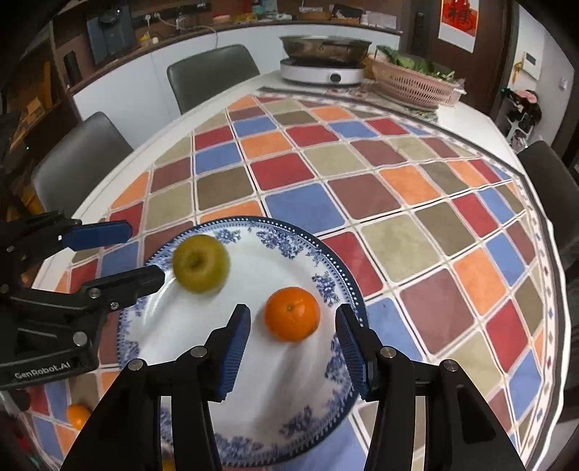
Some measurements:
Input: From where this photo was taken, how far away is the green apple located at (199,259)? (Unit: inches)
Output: 6.0 in
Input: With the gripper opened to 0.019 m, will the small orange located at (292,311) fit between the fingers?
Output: no
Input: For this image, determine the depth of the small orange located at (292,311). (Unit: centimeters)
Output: 14.0 cm
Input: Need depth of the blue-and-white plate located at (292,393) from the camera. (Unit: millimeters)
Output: 134 mm
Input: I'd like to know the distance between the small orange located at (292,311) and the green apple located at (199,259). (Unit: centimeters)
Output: 7.6 cm
